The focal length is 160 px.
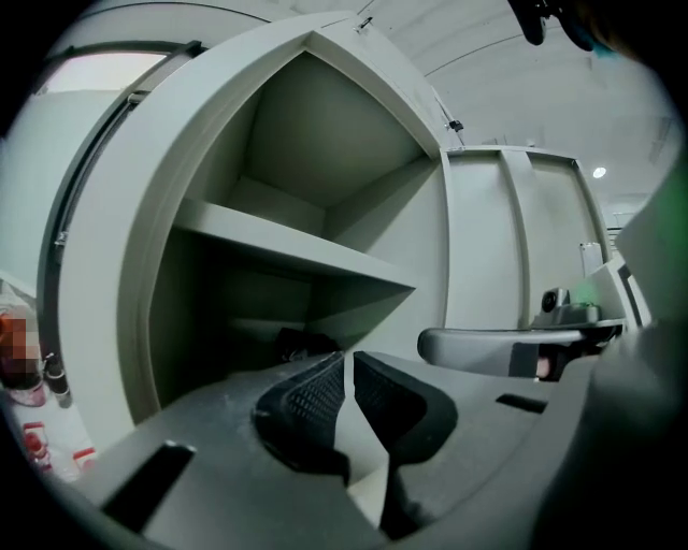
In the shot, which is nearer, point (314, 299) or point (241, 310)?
point (241, 310)

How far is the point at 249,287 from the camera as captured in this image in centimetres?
39.9

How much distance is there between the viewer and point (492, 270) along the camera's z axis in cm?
16.0

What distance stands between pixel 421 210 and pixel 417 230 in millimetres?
36

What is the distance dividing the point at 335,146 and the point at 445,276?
11.55 inches

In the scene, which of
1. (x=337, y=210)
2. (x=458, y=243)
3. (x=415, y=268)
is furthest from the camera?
(x=337, y=210)

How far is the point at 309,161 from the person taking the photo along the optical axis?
0.31 metres

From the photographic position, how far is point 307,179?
381mm

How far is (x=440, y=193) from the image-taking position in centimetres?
21.7

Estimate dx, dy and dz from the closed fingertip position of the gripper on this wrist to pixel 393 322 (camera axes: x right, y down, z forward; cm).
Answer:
(7.0, 2.4, 13.8)

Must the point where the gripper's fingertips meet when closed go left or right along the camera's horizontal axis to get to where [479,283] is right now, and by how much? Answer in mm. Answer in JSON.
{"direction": "right", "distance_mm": 159}

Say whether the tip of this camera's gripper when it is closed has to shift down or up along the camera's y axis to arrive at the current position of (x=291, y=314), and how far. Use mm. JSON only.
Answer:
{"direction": "down", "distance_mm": 67}

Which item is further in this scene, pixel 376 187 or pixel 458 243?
pixel 376 187

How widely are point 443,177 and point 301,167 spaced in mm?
301

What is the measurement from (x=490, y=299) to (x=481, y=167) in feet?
0.66

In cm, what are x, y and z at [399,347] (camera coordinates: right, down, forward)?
(8.3, 11.2, 22.9)

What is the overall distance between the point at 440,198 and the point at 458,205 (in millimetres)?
33

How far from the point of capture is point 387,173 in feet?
1.03

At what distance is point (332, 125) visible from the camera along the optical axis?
20.9cm

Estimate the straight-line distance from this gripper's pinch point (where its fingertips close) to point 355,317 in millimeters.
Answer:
217

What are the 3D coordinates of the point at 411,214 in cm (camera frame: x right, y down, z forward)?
(11.4, -10.4, 25.9)

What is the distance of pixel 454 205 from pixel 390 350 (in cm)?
24.1

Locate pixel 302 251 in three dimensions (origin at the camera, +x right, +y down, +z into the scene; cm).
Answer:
(-3.4, -1.8, 12.7)

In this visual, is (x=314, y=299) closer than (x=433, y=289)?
No

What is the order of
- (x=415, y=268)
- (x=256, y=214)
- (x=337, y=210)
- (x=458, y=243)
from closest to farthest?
(x=458, y=243)
(x=415, y=268)
(x=256, y=214)
(x=337, y=210)

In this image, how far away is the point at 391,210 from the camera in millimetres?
300

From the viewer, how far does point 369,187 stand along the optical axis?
369 mm
